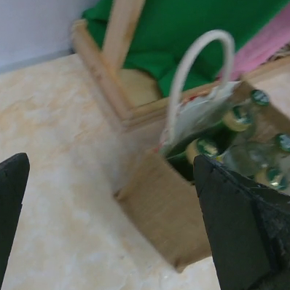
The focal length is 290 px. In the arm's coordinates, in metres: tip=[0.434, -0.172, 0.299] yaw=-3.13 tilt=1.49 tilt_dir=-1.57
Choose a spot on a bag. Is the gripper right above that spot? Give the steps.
Bag: at (178, 220)
Going straight down, the gripper lands at: (76, 260)
Gap right in the image ≈ 0.111 m
Gap up in the image ≈ 0.033 m
Image right, in the arm's axes = (cos(yaw), sin(yaw)) = (cos(-3.13), sin(-3.13)) = (-1.000, -0.012)
Image up, in the arm's axes = (-sin(yaw), cos(yaw)) = (0.012, -1.000)
Move = gap right × image right + gap up × image up = 0.111 × (-1.000, -0.012) + 0.033 × (0.012, -1.000) = (-0.111, -0.034) m
New position = tip + move = (0.434, -0.172) + (-0.111, -0.034) = (0.323, -0.206) m
Distance to move = √((-0.111)² + (-0.034)²) = 0.116 m
Lined up (within 0.02 m)? 0.116 ≥ 0.02, so no
